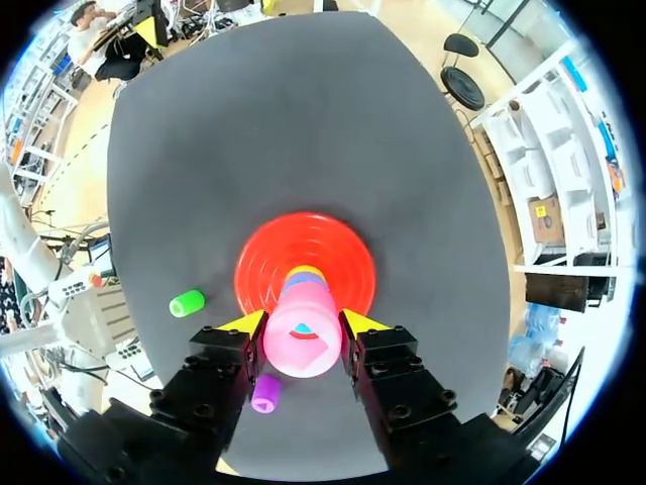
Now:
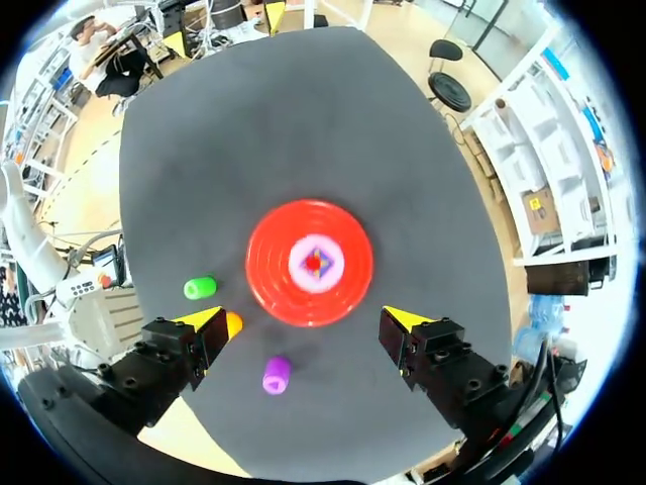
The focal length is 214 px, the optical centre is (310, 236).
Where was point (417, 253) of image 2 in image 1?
[423, 272]
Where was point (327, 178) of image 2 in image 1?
[329, 184]
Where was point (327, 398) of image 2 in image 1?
[318, 412]
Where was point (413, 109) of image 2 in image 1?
[428, 108]
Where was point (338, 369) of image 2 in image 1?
[331, 386]
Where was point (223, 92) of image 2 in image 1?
[218, 82]
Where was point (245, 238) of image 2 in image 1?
[236, 250]
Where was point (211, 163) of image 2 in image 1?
[201, 162]
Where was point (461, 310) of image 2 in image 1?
[463, 331]
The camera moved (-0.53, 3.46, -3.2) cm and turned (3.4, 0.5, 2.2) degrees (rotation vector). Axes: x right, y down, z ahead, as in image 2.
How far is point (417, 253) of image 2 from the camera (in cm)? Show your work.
In image 1: (423, 272)
Lens distortion: too large to triangulate
Depth ≈ 29.9 cm
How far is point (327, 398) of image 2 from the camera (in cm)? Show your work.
In image 1: (318, 412)
Lens distortion: too large to triangulate
Depth ≈ 26.6 cm
